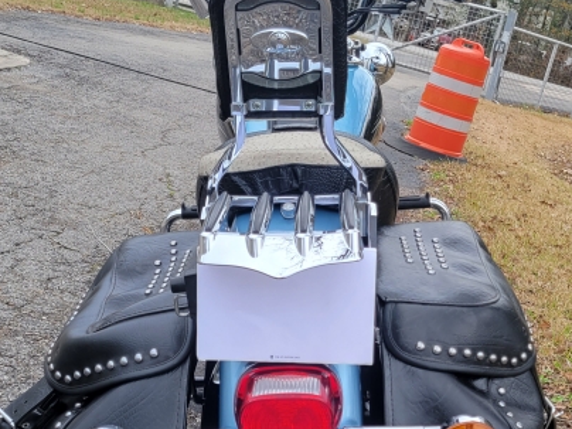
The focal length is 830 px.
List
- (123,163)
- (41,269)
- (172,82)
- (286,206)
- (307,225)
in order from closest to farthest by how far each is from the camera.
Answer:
1. (307,225)
2. (286,206)
3. (41,269)
4. (123,163)
5. (172,82)

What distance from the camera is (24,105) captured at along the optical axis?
678 cm

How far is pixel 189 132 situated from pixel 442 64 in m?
3.01

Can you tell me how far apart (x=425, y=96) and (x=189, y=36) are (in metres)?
7.49

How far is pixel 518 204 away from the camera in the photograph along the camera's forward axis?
6.89 m

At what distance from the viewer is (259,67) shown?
246cm

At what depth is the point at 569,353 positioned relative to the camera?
382cm

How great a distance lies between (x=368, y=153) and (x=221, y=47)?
0.71 meters

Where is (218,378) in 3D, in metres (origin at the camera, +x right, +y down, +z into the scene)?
(-0.14, 0.35, 1.76)

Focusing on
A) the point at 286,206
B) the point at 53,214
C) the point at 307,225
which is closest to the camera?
the point at 307,225

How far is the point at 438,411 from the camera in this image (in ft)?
5.25

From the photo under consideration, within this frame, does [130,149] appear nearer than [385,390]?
No

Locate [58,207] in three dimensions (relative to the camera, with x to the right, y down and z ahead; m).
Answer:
(-1.26, -0.03, 4.77)

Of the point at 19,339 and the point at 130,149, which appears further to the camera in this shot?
the point at 130,149

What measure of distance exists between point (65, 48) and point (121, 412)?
8.77 m

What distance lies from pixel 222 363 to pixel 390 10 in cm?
193

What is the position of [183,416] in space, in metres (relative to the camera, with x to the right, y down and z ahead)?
(-0.19, 0.38, 1.56)

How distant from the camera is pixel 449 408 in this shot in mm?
1601

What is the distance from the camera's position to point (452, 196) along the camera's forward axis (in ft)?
22.3

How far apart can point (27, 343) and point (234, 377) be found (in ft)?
6.01

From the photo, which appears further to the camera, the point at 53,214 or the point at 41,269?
the point at 53,214

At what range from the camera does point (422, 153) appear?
8554 mm

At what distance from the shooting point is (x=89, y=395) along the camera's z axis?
1676 millimetres
